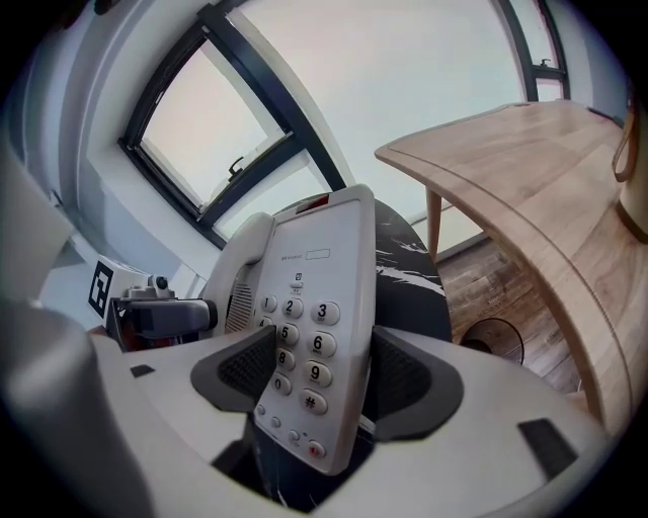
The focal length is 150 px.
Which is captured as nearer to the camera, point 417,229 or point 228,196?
point 228,196

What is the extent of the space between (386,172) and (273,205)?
69.4cm

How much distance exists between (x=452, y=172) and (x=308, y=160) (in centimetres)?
70.7

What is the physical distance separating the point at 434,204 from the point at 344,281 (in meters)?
0.490

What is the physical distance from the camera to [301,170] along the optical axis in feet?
2.459

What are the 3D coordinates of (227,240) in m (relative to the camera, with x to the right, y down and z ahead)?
(-0.734, -0.115, 1.034)

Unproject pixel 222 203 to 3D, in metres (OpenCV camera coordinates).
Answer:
(-0.627, -0.316, 0.805)

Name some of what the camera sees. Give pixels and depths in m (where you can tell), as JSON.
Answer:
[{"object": "table", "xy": [409, 287]}, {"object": "telephone", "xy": [336, 270]}, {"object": "keypad", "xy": [304, 344], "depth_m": 0.089}, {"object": "red button", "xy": [314, 449]}]

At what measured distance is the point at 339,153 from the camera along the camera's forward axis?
704mm

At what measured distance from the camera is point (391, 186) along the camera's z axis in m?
0.836

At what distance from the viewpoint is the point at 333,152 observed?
2.222ft

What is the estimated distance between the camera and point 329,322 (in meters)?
0.087

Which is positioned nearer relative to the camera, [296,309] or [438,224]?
[296,309]

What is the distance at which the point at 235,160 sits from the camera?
2.306ft

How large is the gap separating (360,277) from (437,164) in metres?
0.261

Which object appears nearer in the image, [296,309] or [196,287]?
[296,309]

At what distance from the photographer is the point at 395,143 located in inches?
13.99

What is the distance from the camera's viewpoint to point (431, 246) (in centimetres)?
56.1
